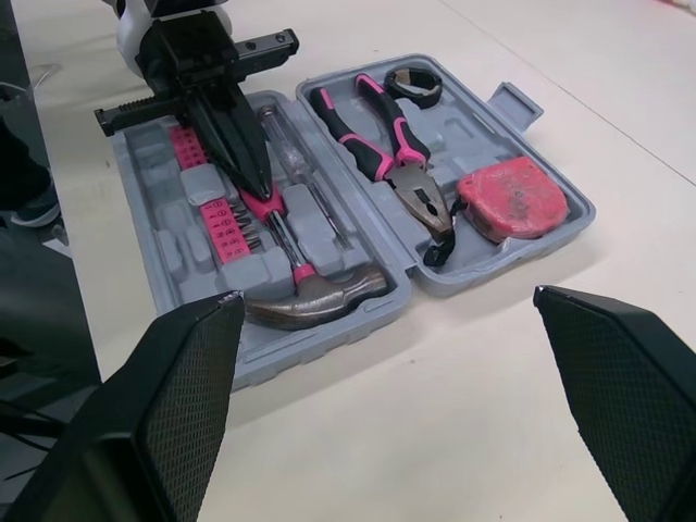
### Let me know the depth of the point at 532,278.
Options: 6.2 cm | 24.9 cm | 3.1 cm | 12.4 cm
24.9 cm

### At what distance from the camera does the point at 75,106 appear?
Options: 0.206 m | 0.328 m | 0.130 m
0.328 m

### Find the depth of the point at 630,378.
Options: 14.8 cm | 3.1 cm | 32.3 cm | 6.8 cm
6.8 cm

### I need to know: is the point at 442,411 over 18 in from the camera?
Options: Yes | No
No

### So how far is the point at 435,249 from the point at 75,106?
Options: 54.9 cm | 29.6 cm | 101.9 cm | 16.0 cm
29.6 cm

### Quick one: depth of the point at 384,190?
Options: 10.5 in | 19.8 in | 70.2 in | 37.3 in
10.5 in

